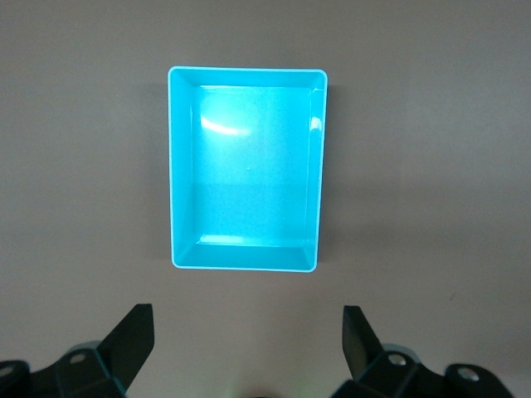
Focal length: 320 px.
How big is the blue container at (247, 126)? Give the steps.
Physical size ≈ 32.5 cm
Opposite edges: (242, 269), (247, 69)
Apparent size = √((247 − 242)² + (269 − 69)²) = 200 px
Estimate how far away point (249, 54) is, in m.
0.574
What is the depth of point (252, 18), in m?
0.564
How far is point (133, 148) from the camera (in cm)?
60.3
